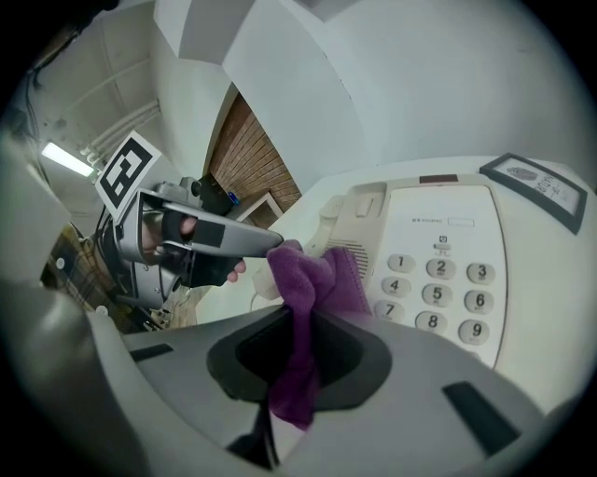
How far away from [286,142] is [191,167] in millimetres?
2503

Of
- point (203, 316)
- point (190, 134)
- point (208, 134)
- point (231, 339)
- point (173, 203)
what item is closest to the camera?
point (231, 339)

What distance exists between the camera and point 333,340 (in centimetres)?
7.2

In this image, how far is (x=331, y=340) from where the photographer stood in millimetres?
74

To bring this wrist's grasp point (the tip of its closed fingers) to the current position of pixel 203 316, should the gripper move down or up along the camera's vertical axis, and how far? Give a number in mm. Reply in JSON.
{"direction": "down", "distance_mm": 127}

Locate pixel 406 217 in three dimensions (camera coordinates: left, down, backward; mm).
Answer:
(-93, -15, -108)

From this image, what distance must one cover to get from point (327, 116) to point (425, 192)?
41.7 cm

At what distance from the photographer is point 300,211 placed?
1.318ft

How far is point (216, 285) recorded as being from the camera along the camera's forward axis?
156 millimetres

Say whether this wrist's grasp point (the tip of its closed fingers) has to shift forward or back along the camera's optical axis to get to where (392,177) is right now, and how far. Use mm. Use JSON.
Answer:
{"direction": "forward", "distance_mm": 186}

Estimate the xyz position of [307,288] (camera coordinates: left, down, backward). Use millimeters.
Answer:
(-4, 39, -98)

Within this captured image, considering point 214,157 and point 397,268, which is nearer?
point 397,268

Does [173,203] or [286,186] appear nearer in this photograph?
[173,203]

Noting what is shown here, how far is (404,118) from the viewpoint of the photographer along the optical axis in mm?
247

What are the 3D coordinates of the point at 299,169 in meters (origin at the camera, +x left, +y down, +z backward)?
(0.008, -0.299, -0.610)

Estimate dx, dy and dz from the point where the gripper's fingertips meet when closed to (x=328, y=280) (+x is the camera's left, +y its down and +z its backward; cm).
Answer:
(-2.9, -1.6, -0.1)

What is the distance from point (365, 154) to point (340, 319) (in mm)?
466

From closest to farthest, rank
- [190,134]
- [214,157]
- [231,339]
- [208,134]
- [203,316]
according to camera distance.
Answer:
[231,339] → [203,316] → [208,134] → [190,134] → [214,157]

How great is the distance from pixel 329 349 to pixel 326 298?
3.9cm

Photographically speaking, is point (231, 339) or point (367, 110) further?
point (367, 110)

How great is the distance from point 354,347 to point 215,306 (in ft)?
1.002

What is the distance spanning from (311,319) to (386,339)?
59mm

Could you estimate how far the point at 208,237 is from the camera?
0.328ft

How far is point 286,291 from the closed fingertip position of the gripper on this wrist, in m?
0.014

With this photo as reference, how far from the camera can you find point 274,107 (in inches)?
17.09

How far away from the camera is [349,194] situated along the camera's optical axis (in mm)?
178

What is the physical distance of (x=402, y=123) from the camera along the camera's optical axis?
0.258 meters
